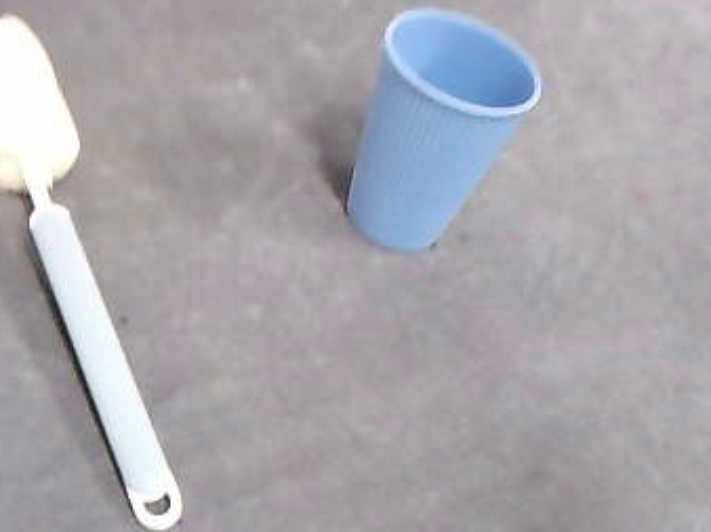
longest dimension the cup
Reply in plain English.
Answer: In the real world, the longest dimension of the cup is about 12.1 centimeters.
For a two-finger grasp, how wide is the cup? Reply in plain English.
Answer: The cup is roughly 6.9 centimeters across.
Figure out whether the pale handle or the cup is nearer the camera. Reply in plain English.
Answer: Between the cup and the pale handle, the lens is nearest to the pale handle.
